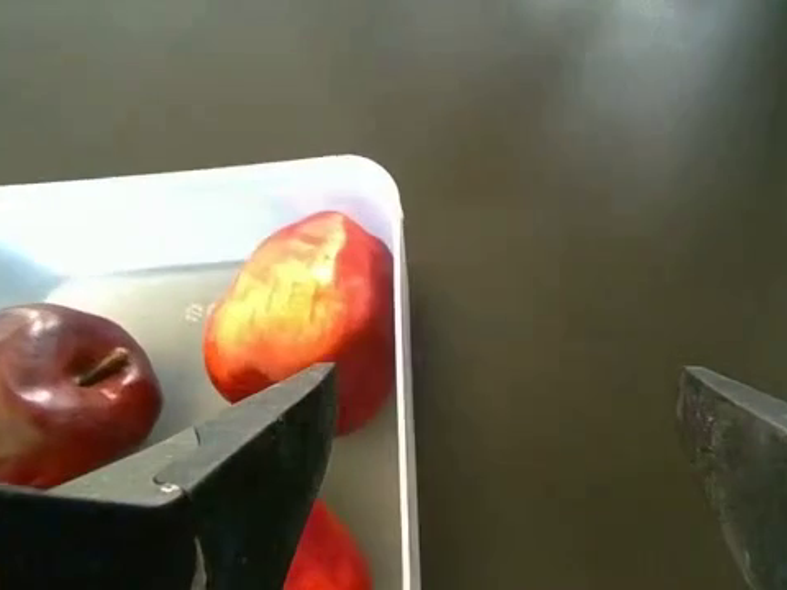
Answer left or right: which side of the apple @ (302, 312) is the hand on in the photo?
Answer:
right
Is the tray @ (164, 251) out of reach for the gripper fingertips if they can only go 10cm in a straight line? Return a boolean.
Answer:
True
